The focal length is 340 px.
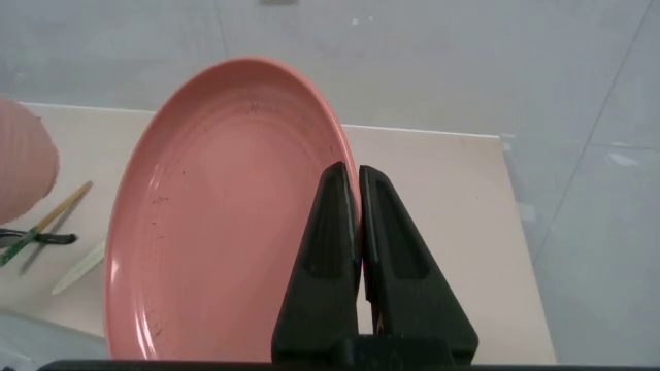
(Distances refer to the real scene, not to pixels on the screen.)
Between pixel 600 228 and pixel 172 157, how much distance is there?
939mm

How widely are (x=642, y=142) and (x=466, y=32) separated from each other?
41.1 cm

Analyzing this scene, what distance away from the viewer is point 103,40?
0.849 meters

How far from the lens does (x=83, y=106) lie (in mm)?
1005

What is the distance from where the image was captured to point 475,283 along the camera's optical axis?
1.435 ft

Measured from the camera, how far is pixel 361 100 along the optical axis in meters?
0.755

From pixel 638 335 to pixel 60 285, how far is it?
1355 millimetres

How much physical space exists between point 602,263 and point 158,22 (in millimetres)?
1221

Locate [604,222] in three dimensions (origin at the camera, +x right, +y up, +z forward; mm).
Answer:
(638, -91, 764)

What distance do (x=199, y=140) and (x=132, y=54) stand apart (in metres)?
0.837

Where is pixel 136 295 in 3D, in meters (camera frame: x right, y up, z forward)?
(-0.104, -0.062, 0.183)

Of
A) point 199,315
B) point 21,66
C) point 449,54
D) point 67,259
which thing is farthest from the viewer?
point 21,66

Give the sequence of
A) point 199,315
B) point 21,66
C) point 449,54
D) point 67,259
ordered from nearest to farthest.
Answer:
point 199,315
point 67,259
point 449,54
point 21,66

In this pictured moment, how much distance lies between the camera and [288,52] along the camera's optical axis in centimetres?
73.6

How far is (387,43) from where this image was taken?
0.670 m

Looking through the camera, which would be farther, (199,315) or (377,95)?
(377,95)

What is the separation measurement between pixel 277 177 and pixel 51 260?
529 mm

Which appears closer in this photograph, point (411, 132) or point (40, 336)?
point (40, 336)

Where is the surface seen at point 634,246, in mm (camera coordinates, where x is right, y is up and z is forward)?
(721, -151, 779)

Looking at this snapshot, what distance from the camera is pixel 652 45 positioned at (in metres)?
0.562

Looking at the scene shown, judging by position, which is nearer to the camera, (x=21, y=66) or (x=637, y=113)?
(x=637, y=113)

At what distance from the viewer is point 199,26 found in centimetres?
75.7

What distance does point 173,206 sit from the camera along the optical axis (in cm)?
19.2
